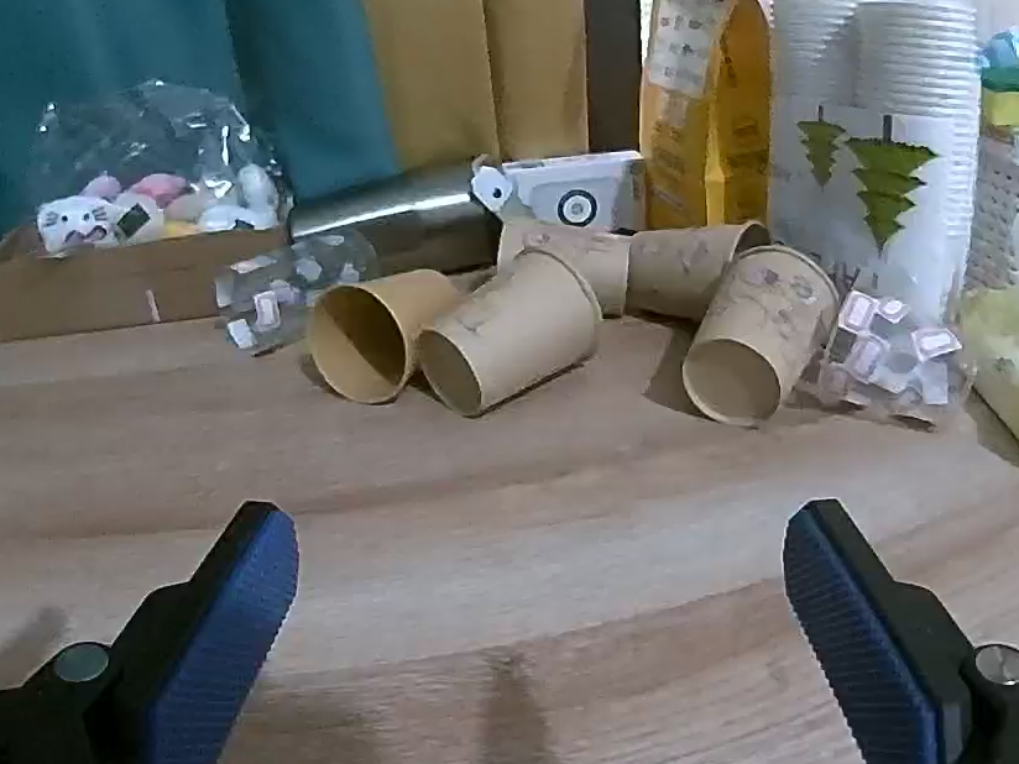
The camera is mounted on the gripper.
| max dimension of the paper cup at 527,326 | 10.4cm |
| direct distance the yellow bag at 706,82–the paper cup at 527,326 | 21.4cm |
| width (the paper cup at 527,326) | 6.0cm |
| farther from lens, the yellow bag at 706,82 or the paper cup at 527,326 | The yellow bag |
